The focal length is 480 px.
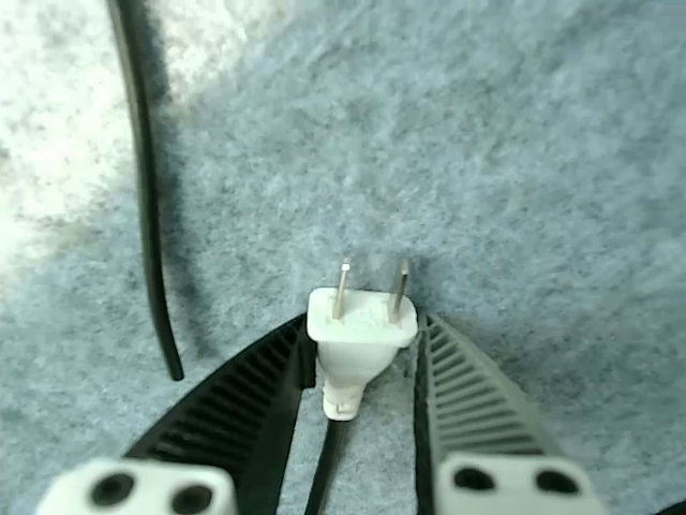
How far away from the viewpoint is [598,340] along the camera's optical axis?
124 millimetres

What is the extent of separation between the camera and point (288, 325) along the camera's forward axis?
0.114m

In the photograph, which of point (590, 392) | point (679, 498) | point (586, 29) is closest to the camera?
point (586, 29)

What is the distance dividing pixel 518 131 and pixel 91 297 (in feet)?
0.332

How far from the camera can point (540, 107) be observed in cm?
9.1

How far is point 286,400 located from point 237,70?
0.220 ft

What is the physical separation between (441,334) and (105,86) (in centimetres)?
8.5

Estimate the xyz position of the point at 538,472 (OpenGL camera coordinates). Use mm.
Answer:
(29, -32, -73)

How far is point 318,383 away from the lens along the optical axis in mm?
134

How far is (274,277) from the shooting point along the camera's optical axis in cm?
11.2

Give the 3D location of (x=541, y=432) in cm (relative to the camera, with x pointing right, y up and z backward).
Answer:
(3.4, -3.0, -8.3)

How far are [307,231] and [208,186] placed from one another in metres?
0.022

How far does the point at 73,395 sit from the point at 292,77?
10.6cm

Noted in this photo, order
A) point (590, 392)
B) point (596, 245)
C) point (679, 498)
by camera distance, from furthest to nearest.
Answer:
point (679, 498) → point (590, 392) → point (596, 245)

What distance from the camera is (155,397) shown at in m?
0.135

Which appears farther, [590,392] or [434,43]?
[590,392]

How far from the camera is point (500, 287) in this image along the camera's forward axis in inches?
4.51

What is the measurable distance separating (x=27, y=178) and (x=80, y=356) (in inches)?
1.96

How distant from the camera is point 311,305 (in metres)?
0.113

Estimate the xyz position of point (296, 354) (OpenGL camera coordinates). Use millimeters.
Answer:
(-11, -22, -110)

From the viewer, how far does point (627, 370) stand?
0.428 ft

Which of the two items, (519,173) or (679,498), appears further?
(679,498)
